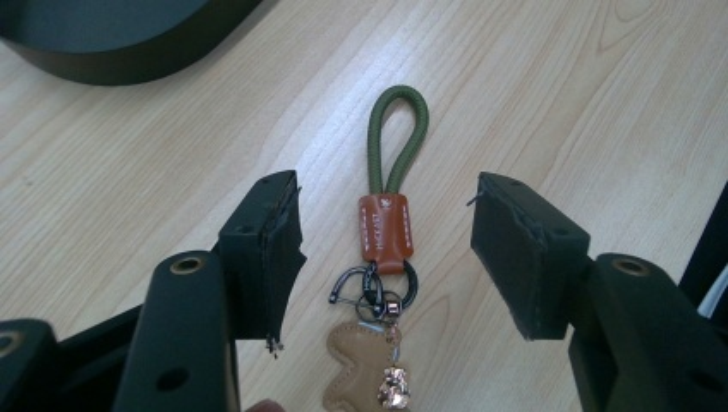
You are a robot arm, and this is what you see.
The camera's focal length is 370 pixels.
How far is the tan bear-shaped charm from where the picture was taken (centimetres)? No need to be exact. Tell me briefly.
About 17 centimeters from the camera.
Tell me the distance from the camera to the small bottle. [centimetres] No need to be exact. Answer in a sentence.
This image doesn't seem to have a small bottle in it.
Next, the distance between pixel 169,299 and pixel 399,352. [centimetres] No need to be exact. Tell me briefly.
Estimated: 14 centimeters.
